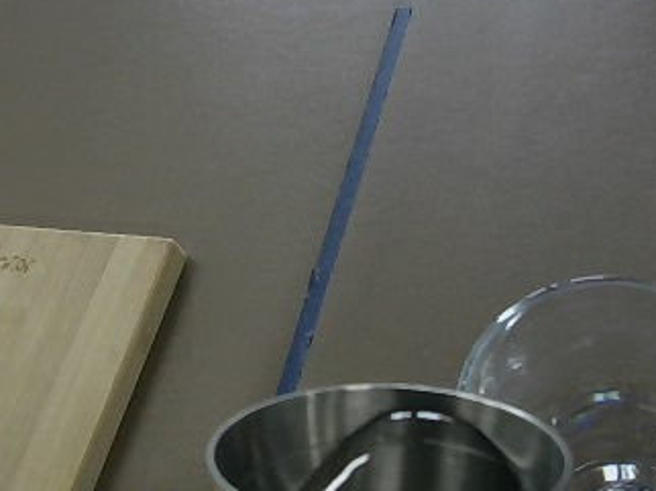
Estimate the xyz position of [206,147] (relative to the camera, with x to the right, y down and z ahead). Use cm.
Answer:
(-7.2, -5.8, 56.1)

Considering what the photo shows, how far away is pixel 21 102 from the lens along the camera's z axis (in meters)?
0.639

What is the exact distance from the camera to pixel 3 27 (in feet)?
2.280

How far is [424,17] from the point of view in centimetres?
56.3

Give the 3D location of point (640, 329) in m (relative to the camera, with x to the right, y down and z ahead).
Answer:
(0.071, 0.019, 0.218)

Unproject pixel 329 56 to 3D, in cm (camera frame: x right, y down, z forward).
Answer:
(0.1, -11.3, 57.0)

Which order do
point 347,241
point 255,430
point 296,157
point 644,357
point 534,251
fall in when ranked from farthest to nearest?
1. point 296,157
2. point 347,241
3. point 534,251
4. point 644,357
5. point 255,430

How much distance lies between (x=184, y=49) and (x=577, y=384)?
444 mm

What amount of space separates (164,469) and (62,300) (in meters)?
0.117

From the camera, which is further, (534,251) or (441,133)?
(441,133)

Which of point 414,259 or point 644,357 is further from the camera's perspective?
point 414,259

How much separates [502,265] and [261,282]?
0.408 ft

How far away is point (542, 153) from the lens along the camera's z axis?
0.483 metres

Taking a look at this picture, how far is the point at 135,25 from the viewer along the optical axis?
64.5cm

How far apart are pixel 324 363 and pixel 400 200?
0.320 ft

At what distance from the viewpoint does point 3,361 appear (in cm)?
49.7

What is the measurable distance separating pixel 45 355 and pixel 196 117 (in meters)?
0.174

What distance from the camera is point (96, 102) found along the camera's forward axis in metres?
0.614

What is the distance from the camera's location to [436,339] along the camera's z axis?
444mm

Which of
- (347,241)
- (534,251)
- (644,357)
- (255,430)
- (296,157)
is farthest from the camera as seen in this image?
(296,157)

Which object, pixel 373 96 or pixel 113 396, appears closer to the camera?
pixel 113 396

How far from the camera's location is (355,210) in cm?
50.1

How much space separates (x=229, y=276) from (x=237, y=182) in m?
0.063
